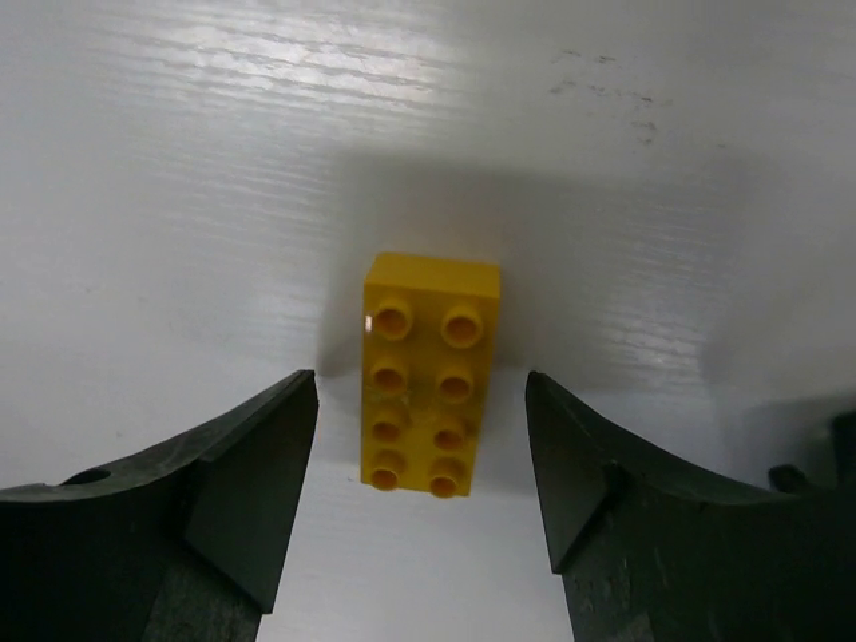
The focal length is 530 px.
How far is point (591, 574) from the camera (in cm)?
8.6
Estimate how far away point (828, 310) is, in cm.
13.1
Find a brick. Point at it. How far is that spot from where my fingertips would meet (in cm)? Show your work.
Where the fingertips would meet: pixel (419, 384), depth ≈ 14.9 cm
Brick: pixel (431, 372), depth ≈ 12.6 cm
Ahead = object depth - fingertip depth = 12.6 - 14.9 = -2.3 cm
Right of the fingertips ≈ 0.4 cm
Down from the fingertips ≈ -0.6 cm
Total distance = √(ahead² + right² + down²) = √((-2.3)² + 0.4² + (-0.6)²) = 2.4 cm
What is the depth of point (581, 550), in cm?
9.3
